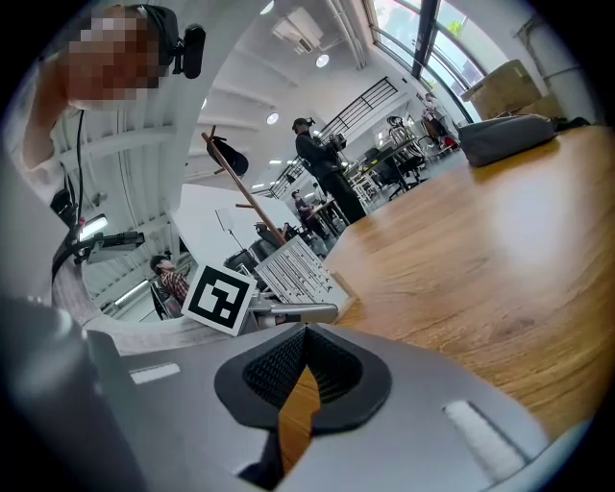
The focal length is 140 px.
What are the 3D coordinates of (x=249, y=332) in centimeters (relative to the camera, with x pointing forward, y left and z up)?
(13.7, 6.3, -8.9)

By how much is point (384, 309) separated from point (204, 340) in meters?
0.218

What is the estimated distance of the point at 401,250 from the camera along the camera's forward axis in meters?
0.259

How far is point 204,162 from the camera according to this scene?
3.566 metres

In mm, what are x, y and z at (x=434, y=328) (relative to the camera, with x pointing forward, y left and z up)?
(102, -121, -76)

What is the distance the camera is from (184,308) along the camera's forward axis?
11.4 cm

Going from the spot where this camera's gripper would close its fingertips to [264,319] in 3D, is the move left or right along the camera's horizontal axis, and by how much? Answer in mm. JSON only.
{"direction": "left", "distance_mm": 45}

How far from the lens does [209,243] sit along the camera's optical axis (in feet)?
8.003

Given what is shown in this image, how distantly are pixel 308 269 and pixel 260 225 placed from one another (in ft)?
8.020

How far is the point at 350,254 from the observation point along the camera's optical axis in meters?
0.432

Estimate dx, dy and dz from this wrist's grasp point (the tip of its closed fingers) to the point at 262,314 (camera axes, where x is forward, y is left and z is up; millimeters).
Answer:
(53, 47, -25)

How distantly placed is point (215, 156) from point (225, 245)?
242.0 cm

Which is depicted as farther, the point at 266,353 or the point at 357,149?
the point at 357,149

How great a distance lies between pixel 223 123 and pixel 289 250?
557.3cm

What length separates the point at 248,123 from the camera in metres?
3.784

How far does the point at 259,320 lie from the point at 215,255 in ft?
9.235

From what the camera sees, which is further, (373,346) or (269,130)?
(269,130)

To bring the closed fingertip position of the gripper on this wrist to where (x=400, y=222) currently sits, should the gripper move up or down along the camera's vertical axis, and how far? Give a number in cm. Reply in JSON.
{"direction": "up", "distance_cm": 13.0}

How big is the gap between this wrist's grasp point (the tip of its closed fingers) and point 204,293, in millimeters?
100

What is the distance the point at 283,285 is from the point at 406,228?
0.318 meters

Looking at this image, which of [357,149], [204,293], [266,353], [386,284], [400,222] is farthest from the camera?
[357,149]

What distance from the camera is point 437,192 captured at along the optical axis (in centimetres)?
34.8

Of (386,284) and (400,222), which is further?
(400,222)

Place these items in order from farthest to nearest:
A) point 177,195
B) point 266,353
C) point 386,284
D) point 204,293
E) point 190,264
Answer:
1. point 190,264
2. point 177,195
3. point 386,284
4. point 204,293
5. point 266,353

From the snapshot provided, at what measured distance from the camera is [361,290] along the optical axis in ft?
0.795

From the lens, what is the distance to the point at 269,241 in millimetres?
2374

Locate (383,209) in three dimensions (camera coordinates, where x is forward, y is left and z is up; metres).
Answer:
(0.612, -0.347, 0.180)
